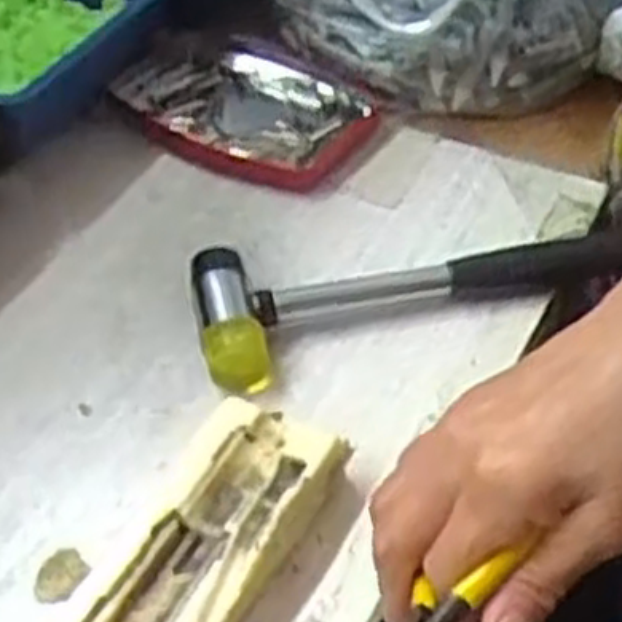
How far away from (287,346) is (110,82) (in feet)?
0.65

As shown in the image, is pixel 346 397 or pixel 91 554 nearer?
pixel 91 554

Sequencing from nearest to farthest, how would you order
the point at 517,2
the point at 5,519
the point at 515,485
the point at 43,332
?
1. the point at 515,485
2. the point at 5,519
3. the point at 43,332
4. the point at 517,2

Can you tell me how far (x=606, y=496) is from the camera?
1.019ft

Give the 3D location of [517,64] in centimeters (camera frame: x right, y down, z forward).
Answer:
(9.9, -11.9, 53.1)

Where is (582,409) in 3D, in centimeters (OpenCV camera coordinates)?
(7.8, 2.8, 31.5)

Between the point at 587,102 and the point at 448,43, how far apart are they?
0.08 metres

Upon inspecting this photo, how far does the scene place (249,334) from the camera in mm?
430

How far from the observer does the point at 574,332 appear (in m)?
0.34

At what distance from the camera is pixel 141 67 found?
0.57 m

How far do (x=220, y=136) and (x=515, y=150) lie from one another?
0.14 meters

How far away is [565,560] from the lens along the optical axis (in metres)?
0.32

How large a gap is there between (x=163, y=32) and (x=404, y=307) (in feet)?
0.66

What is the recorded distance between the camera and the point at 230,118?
557 mm

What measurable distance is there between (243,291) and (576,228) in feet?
0.51

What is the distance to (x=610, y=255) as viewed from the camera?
1.553ft

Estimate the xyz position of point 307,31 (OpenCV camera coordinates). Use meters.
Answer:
(-0.002, -0.139, 0.560)

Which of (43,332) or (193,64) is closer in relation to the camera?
(43,332)

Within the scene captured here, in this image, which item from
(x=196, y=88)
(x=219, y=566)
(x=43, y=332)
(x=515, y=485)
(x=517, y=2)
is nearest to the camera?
(x=515, y=485)

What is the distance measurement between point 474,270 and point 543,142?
0.11 meters

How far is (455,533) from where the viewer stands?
325mm

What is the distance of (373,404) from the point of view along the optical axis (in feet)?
1.41

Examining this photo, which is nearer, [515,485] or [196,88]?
[515,485]
